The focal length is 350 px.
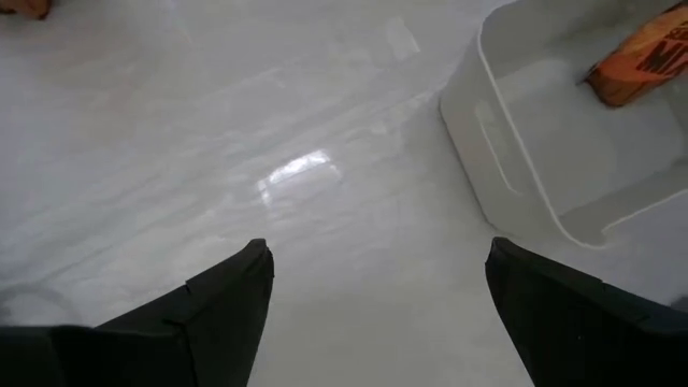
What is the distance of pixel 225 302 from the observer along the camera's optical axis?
0.073 m

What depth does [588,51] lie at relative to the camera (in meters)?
0.276

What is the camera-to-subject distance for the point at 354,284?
0.242 metres

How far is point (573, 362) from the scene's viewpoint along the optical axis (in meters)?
0.070

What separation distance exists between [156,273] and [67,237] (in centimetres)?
6.4

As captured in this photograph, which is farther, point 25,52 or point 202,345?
point 25,52

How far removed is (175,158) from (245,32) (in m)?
0.105

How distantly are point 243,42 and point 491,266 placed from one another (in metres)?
0.235

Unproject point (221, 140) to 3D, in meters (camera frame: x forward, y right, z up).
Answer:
(0.245, -0.088, 0.040)

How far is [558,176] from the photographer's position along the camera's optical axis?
0.860ft

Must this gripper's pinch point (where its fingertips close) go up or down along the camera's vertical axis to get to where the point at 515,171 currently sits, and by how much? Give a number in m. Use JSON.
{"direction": "up", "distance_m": 0.033}

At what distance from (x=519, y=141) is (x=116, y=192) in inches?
9.97

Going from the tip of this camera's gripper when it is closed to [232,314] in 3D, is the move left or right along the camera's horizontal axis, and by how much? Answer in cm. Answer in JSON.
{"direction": "left", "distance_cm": 3.5}

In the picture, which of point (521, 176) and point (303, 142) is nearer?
point (521, 176)

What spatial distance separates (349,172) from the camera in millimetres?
250

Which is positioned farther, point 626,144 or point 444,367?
point 626,144

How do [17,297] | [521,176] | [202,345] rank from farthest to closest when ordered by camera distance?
[17,297]
[521,176]
[202,345]

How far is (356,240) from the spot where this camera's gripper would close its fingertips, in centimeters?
13.6

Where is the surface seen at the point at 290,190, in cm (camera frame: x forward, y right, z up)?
(24.5, -4.0, 0.4)

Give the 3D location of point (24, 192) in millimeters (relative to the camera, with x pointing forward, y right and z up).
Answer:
(230, -215, 3)

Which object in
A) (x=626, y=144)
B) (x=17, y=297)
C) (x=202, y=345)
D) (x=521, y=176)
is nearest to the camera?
(x=202, y=345)

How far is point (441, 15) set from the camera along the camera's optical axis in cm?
27.1

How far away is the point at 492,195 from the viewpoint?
228 mm

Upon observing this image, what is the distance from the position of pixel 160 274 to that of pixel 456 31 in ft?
0.920

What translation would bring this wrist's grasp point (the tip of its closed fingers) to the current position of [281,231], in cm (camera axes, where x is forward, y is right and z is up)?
(13.2, -5.6, -0.5)

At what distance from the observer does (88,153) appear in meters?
0.236

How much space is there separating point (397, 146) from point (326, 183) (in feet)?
0.193
